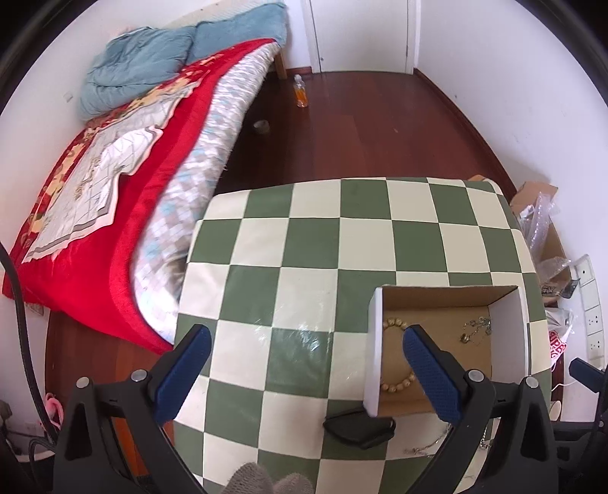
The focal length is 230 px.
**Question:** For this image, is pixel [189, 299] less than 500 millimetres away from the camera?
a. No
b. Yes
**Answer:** b. Yes

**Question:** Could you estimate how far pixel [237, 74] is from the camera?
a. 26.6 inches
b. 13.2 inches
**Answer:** a. 26.6 inches

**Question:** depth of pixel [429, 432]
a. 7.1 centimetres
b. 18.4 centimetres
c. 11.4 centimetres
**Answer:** b. 18.4 centimetres

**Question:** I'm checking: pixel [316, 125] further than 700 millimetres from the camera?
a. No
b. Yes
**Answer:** b. Yes

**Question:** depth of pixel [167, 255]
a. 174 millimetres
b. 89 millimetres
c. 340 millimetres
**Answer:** c. 340 millimetres

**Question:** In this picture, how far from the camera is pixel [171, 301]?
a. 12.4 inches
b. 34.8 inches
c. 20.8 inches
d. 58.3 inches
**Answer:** a. 12.4 inches

